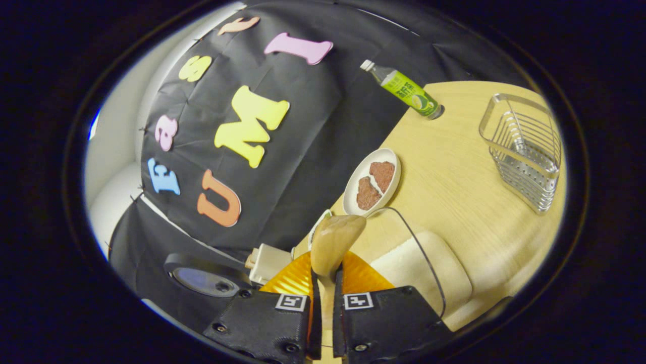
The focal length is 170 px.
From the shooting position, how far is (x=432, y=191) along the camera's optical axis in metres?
0.248

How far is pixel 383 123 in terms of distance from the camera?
0.581 m

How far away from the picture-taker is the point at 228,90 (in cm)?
52.9

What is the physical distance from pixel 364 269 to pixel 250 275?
22.67 inches

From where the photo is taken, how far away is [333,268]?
0.095 m

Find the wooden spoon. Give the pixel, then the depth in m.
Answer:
(334,240), 0.091 m

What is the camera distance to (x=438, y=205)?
8.70 inches

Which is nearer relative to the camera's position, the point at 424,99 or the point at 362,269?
the point at 362,269

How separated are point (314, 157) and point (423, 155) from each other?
0.432 meters

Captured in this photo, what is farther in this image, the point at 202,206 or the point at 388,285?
the point at 202,206

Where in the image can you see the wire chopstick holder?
(525, 151)

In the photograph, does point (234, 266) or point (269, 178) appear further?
point (234, 266)

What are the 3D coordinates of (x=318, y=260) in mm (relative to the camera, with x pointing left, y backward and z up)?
(2, -94, -54)

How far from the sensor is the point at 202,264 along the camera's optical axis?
22.8 centimetres

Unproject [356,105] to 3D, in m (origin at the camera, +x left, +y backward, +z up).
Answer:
(-0.136, -0.553, 0.356)

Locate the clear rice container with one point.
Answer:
(424, 263)

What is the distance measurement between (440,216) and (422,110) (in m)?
0.283

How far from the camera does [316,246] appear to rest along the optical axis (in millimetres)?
93

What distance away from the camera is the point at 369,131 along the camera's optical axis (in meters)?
0.601

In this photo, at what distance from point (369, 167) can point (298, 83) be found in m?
0.461
